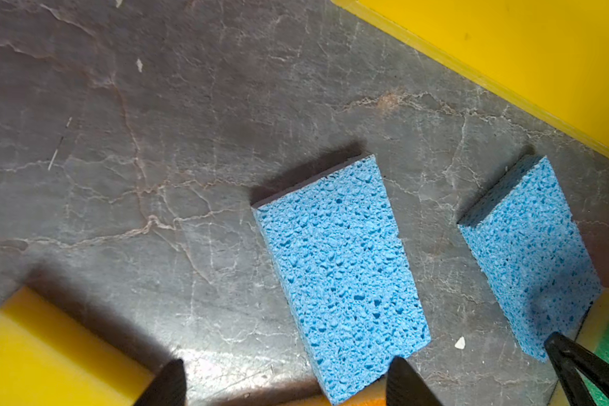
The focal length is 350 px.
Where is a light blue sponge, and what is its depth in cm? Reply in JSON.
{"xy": [328, 224], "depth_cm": 19.5}
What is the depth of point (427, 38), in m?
0.21
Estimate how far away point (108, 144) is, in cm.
17.0
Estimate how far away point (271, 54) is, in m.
0.19
